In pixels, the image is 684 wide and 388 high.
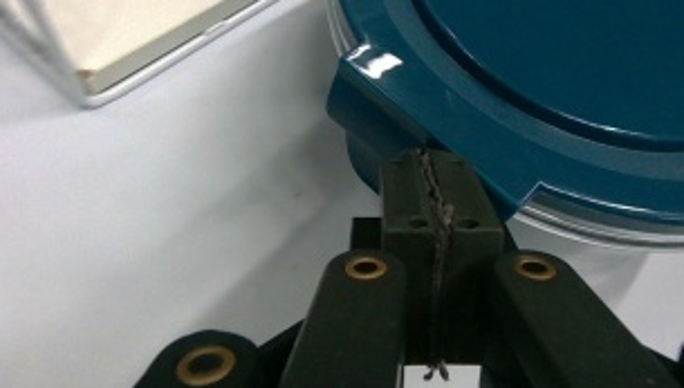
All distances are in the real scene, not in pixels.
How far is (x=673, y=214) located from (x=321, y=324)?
71 millimetres

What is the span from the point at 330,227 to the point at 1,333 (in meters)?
0.095

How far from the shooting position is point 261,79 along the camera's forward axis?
7.47 inches

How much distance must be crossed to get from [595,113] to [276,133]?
0.111 meters

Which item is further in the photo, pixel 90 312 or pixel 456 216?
pixel 90 312

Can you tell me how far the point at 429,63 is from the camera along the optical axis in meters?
0.100

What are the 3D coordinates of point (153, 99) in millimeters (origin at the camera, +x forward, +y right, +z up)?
(180, -68, 34)

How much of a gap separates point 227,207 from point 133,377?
5.5cm

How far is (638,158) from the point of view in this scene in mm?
94

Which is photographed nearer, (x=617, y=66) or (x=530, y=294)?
(x=530, y=294)

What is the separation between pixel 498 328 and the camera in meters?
0.070

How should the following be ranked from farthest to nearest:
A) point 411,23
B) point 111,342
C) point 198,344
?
point 111,342 → point 411,23 → point 198,344

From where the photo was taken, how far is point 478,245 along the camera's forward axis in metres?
0.074

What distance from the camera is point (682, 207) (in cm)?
8.8

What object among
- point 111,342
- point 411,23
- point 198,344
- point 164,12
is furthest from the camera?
point 164,12

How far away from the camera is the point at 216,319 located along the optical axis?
145 millimetres

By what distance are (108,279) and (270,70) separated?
3.72 inches

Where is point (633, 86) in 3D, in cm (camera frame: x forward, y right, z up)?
(10.6, 6.7, 2.5)

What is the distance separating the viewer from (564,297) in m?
0.064

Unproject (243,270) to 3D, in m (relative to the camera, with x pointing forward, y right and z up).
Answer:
(0.153, -0.030, -0.023)

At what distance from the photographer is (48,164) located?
16.4cm

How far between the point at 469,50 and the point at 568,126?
2.6 cm
